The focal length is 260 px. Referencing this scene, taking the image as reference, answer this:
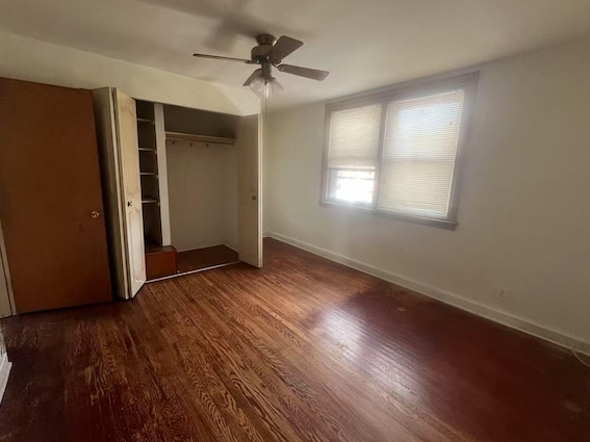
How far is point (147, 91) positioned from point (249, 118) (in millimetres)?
1174

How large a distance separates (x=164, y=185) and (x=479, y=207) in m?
3.66

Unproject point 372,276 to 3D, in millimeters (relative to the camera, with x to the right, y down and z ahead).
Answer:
(1064, 759, 3616)

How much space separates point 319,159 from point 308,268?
175cm

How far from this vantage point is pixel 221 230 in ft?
15.8

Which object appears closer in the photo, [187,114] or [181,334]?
[181,334]

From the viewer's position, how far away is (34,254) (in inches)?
95.4

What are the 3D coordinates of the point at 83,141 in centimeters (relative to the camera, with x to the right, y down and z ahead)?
(-194, -73, 245)

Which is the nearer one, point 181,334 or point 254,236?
point 181,334

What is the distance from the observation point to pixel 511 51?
87.2 inches

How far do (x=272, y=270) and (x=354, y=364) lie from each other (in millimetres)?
1932

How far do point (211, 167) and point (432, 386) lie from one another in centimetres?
410

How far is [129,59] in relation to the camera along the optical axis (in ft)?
9.06

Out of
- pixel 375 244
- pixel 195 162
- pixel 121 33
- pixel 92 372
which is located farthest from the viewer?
pixel 195 162

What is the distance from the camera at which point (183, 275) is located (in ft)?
11.3

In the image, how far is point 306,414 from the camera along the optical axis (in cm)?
154

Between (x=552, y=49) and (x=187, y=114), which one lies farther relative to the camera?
(x=187, y=114)

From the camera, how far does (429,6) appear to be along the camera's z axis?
1680 mm

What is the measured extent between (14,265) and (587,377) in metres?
4.67

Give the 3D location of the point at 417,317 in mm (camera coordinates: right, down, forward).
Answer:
(1224, 962, 2609)

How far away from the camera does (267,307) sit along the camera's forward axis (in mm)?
2728

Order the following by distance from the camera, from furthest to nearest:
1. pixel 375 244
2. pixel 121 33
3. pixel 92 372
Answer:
1. pixel 375 244
2. pixel 121 33
3. pixel 92 372

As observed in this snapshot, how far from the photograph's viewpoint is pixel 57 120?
2331mm
